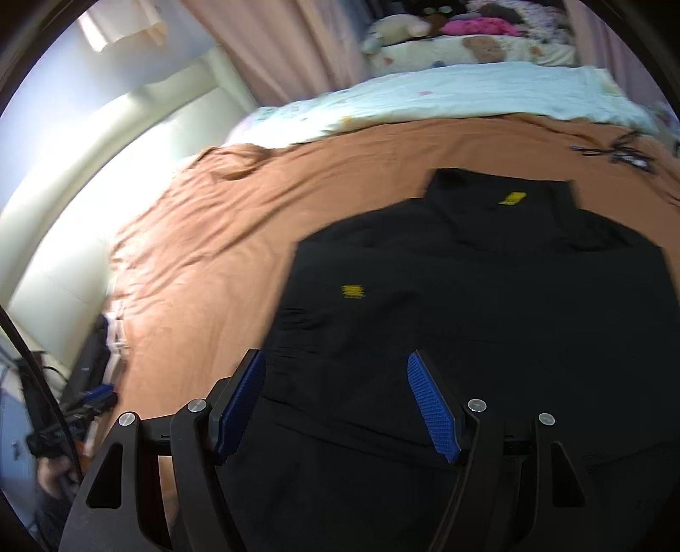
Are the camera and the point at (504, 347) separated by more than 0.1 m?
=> yes
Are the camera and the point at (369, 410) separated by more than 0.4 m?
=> no
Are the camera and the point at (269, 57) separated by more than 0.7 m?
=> yes
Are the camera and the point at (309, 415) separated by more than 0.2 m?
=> yes
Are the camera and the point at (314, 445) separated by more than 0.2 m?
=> yes
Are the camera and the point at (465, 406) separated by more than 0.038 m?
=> yes
